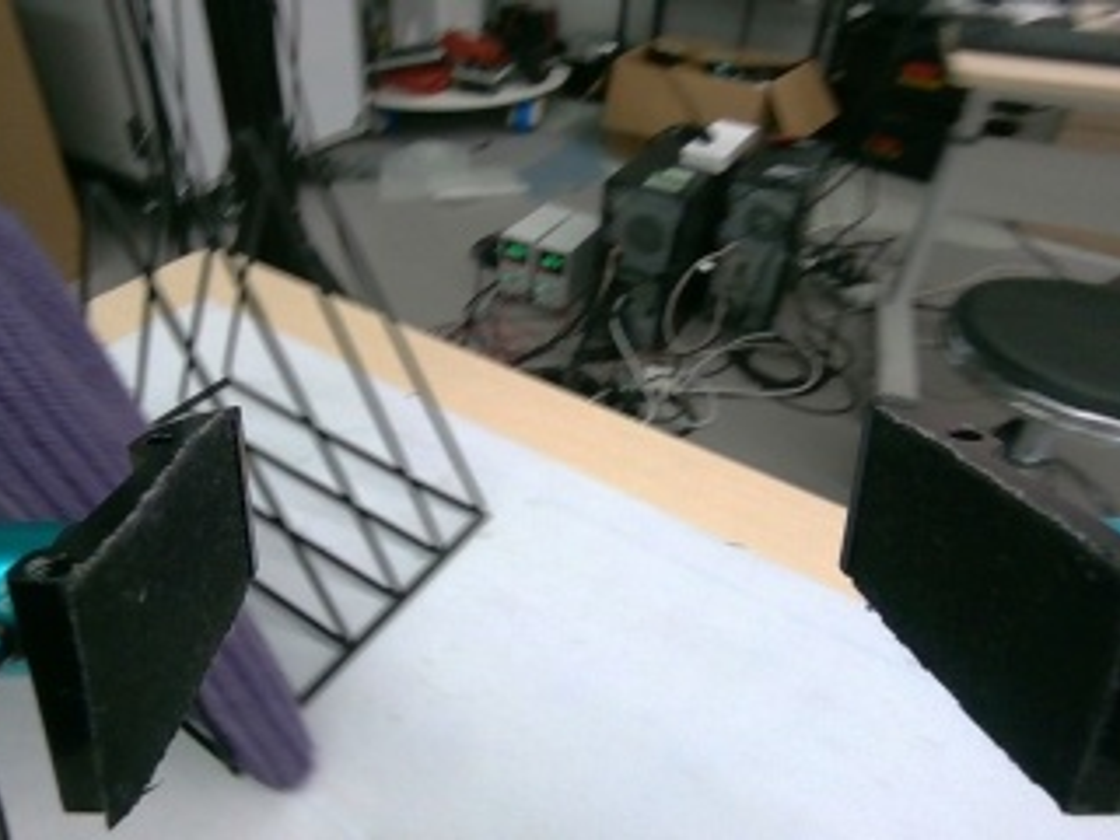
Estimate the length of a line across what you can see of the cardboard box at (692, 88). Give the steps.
Actual size ≈ 65.5 cm
Endpoints: (610, 90), (823, 85)
Size in pixels = √((823 − 610)² + (90 − 85)²) = 213 px
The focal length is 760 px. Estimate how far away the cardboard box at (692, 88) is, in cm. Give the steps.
Distance = focal length × actual size / size in pixels = 760 × 65.5 / 213 = 233.7 cm
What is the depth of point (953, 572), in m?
0.084
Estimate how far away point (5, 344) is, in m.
0.171
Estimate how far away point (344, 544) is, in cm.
36.2
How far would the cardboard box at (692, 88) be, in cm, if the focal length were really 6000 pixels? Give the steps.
Distance = focal length × actual size / size in pixels = 6000 × 65.5 / 213 = 1845.1 cm
